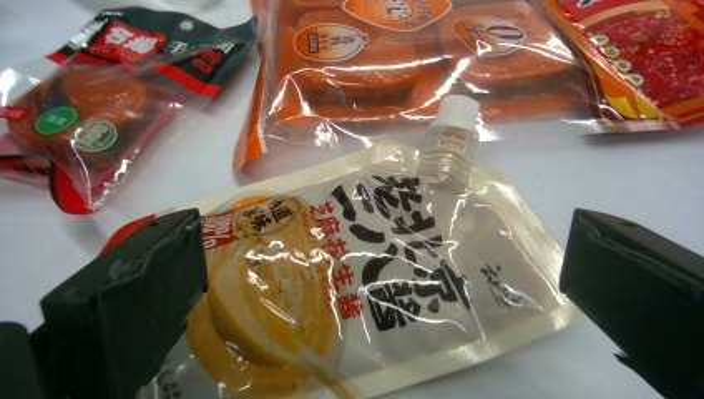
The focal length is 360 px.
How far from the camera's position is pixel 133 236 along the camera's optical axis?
0.075 m

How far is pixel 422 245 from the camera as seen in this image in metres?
0.130

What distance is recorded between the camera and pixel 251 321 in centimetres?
11.2

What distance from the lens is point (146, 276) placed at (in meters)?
0.066

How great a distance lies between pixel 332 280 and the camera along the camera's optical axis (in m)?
0.121

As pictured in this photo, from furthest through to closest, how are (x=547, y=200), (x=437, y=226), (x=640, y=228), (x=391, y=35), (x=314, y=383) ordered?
(x=391, y=35), (x=547, y=200), (x=437, y=226), (x=314, y=383), (x=640, y=228)

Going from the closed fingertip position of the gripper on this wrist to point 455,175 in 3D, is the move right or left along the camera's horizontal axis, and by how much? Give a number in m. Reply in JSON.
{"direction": "right", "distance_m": 0.033}

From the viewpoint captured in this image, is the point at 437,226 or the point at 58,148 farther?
the point at 58,148

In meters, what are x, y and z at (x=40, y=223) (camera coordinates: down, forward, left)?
(0.011, 0.164, 0.143)

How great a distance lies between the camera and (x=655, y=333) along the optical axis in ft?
0.207

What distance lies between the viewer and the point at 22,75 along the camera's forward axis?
0.223 metres

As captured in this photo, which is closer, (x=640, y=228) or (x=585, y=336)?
(x=640, y=228)

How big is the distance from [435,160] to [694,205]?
0.366 feet

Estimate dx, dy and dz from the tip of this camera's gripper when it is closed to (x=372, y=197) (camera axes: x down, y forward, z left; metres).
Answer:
(-0.007, 0.028, 0.001)

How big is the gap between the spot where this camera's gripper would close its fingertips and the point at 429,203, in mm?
35

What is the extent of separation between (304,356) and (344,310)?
0.019 metres

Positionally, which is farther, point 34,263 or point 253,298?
point 34,263

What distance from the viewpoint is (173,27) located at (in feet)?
0.754

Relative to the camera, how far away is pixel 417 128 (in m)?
0.178

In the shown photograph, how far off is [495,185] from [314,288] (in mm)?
84

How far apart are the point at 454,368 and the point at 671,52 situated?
19.7 cm

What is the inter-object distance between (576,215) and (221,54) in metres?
0.198

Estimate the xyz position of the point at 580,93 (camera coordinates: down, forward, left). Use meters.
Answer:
(-0.051, 0.173, -0.110)

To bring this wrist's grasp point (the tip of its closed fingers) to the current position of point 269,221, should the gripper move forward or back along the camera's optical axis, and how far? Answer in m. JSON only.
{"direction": "forward", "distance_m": 0.020}

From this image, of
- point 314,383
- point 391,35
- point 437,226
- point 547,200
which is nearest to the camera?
point 314,383

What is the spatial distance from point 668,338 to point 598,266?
16 millimetres

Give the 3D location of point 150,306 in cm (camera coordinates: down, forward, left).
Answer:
(2.0, 6.6, 3.7)
